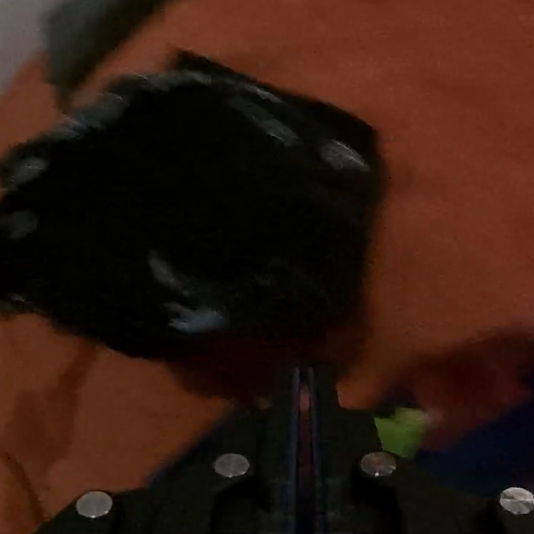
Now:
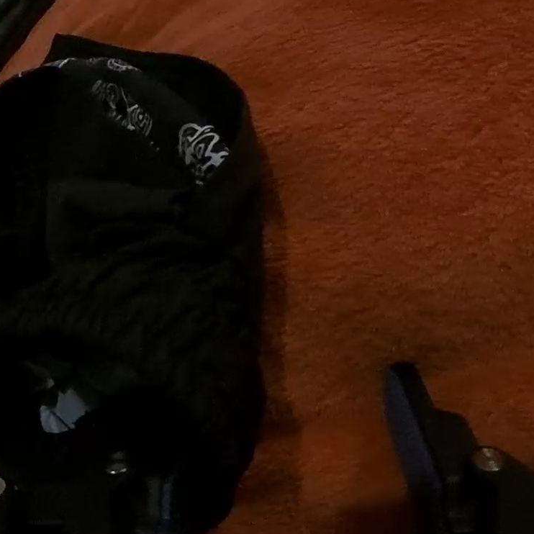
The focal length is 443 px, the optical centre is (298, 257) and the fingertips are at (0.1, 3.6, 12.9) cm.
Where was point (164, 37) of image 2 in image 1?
[295, 82]
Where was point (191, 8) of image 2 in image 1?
[318, 63]
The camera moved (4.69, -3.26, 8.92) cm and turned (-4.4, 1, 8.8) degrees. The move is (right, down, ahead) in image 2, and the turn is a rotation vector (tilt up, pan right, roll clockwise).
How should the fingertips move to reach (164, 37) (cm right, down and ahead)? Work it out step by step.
In image 1: (295, 82)
Lens distortion: too large to triangulate
Estimated depth ≈ 22.7 cm
Right of the camera ≈ -7.8 cm
Down from the camera ≈ -12.8 cm
Offset = (right, down, depth) − fingertips = (-7.8, -12.8, 22.7) − (0.1, 3.6, 12.9) = (-7.9, -16.4, 9.8) cm
Is that point where the fingertips would close? no
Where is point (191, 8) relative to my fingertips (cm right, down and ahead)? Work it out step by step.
In image 1: (318, 63)
Lens distortion: too large to triangulate
Estimated depth ≈ 22.2 cm
Right of the camera ≈ -6.2 cm
Down from the camera ≈ -14.4 cm
Offset = (right, down, depth) − fingertips = (-6.2, -14.4, 22.2) − (0.1, 3.6, 12.9) = (-6.3, -18.0, 9.3) cm
Is that point where the fingertips would close? no
